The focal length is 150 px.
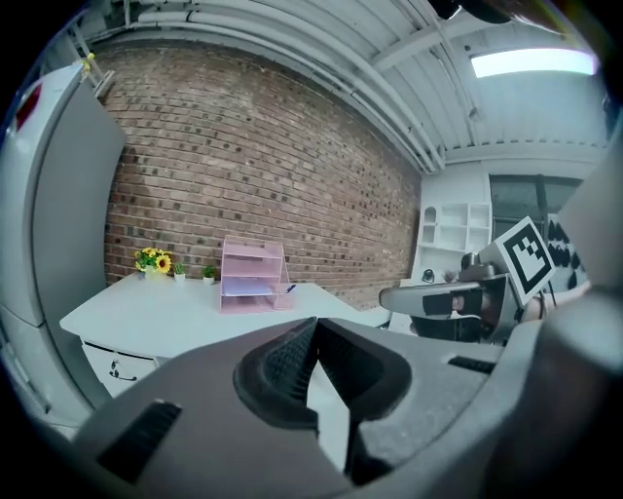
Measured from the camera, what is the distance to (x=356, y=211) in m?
1.330

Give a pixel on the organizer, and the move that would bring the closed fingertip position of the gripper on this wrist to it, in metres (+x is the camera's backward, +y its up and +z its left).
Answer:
[251,276], offset (-0.416, -0.057, 0.240)

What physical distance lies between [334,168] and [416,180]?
1.849 m

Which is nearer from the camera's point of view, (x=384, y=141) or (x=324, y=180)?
(x=324, y=180)

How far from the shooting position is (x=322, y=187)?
43.29 inches

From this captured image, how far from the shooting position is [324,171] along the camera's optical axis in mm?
1091

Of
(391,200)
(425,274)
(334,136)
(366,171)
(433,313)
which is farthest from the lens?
(425,274)

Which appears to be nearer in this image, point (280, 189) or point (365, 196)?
point (280, 189)

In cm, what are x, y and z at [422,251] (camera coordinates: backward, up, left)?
(-196.0, -7.3, -169.2)

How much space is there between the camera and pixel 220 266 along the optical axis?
0.791 meters

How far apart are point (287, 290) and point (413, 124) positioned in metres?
2.016

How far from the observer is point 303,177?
39.55 inches

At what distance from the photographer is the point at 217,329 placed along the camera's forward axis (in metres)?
0.397

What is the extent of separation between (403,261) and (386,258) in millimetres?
522

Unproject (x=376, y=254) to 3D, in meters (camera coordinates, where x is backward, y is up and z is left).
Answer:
(-1.570, -0.086, -0.706)

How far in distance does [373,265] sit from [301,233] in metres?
0.963

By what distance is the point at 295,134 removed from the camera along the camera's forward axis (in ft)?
3.015

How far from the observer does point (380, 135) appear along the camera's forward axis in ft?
4.708
